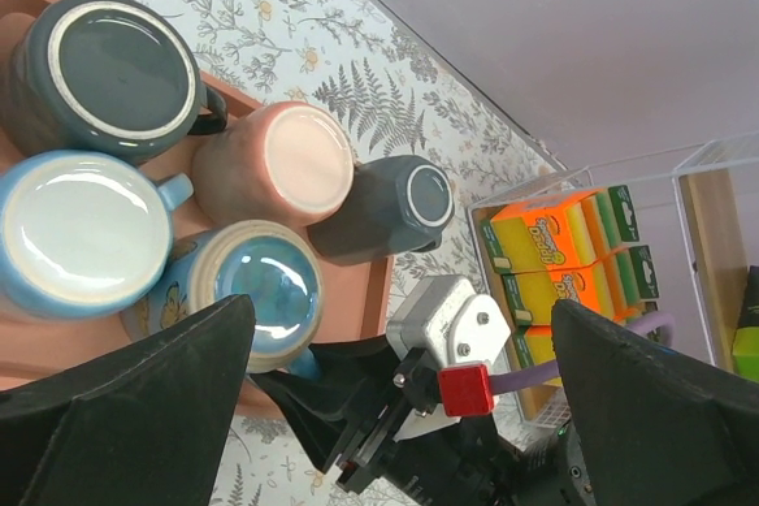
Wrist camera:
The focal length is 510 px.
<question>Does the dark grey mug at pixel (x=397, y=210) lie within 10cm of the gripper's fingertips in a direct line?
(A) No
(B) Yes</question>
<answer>(A)</answer>
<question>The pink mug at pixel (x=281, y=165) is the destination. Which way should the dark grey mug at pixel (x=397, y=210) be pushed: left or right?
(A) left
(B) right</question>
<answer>(A)</answer>
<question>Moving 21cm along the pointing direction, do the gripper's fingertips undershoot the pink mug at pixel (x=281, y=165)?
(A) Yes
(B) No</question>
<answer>(B)</answer>
